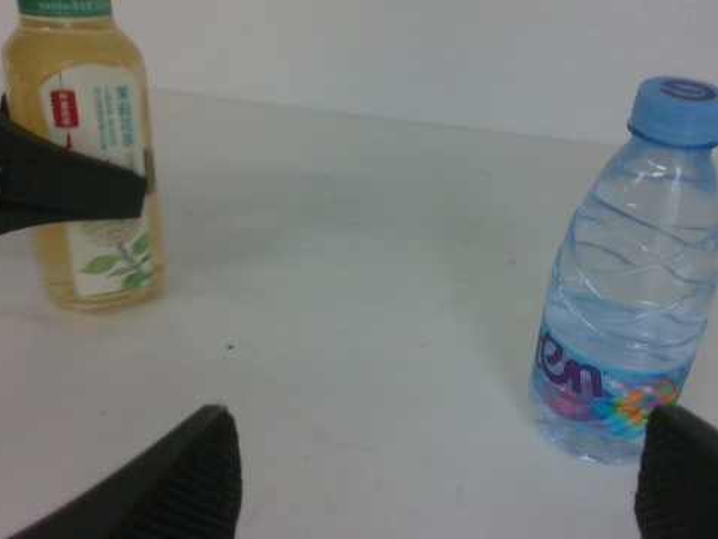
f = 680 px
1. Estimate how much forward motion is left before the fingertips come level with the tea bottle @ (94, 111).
208mm.
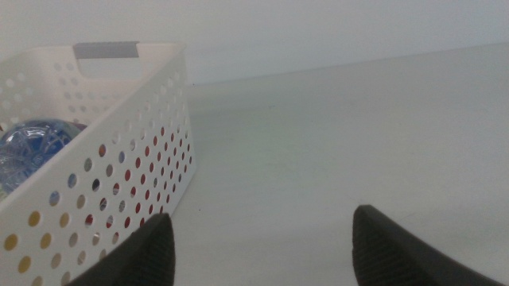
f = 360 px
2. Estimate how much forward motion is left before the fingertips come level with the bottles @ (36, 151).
167mm.
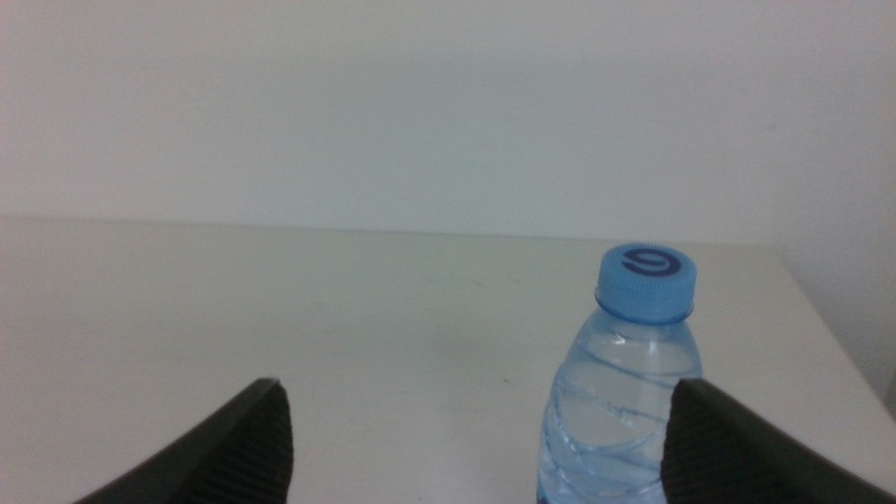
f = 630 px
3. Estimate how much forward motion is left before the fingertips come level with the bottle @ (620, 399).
76mm.
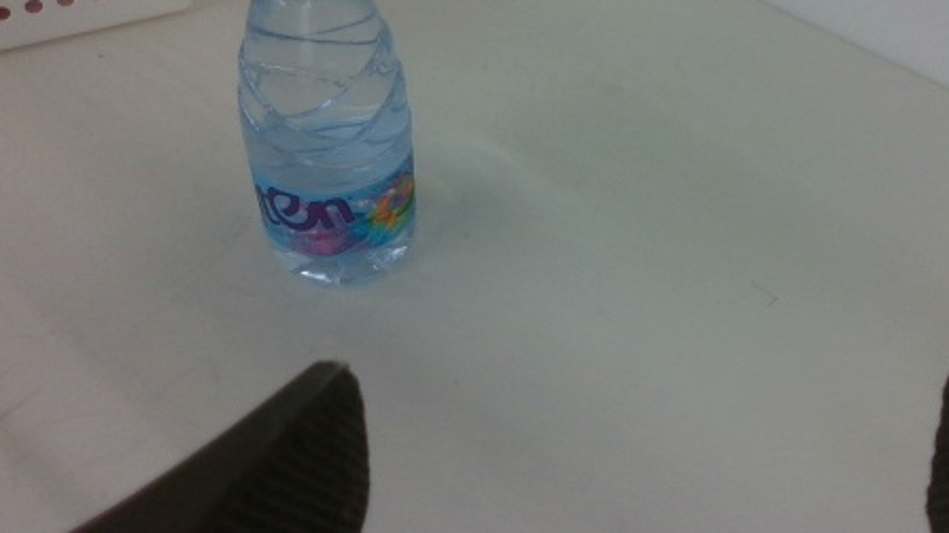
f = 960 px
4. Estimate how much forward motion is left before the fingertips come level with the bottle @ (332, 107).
242mm.
